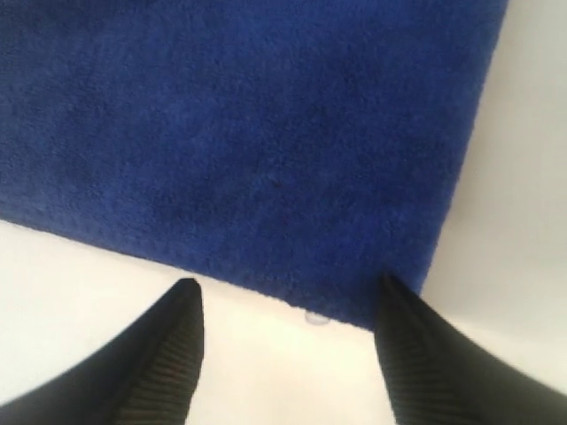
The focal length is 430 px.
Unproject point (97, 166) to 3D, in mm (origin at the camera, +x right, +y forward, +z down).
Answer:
(-60, 142, -9)

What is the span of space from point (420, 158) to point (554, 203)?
1.62 inches

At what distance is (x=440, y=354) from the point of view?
0.259 ft

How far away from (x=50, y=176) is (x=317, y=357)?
10.8 centimetres

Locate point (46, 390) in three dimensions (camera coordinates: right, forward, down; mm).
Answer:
(-36, 68, 30)

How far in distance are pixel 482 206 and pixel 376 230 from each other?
33 mm

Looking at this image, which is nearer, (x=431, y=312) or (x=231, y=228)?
(x=431, y=312)

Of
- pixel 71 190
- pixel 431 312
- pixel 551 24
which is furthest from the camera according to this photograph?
pixel 71 190

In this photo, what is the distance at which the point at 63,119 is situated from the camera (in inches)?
5.63

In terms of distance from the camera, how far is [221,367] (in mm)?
160

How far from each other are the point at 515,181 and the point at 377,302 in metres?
0.06

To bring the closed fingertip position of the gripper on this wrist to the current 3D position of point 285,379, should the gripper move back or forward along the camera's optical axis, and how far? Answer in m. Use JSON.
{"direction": "forward", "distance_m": 0.034}

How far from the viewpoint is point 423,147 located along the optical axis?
12.0cm

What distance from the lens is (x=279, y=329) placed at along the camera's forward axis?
0.498ft

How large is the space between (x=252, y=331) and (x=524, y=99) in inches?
4.46

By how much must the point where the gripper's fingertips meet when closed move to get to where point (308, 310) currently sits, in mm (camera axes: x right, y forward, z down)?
(6, 13, 4)

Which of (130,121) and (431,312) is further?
(130,121)

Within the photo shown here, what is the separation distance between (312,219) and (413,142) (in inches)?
1.41

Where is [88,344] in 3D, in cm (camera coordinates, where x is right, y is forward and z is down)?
(-7.6, 17.2, 5.9)

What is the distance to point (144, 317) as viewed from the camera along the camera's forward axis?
3.65 inches

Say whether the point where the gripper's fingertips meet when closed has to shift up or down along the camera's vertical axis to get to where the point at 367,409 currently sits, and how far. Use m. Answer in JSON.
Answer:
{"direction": "down", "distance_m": 0.041}

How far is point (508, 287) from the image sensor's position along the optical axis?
131mm

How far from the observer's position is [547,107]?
122 millimetres

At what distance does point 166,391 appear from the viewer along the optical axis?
8.7 cm

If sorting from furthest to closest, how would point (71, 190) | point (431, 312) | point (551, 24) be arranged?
point (71, 190), point (551, 24), point (431, 312)

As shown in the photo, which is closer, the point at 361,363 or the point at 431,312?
the point at 431,312

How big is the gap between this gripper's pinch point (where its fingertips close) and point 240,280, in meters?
0.02
